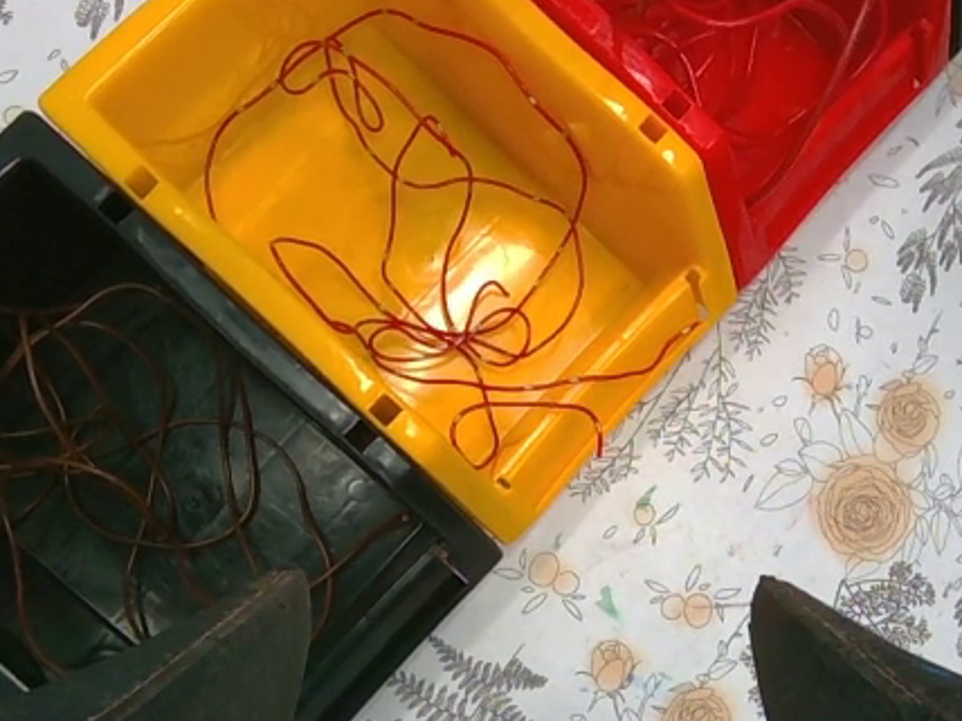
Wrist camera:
Does the flowered table cloth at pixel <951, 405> appear on the left or right relative to the tool tip? right
Is the yellow plastic bin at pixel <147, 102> less than 10 cm from the gripper's fingertips? Answer yes or no. no
Is the gripper currently to the right of the black tray at pixel <28, 225>, so that it must move left? Answer yes or no. yes
Along the direction of approach, how far does the flowered table cloth lie ahead of the tips? In cm, please. Number only. 17
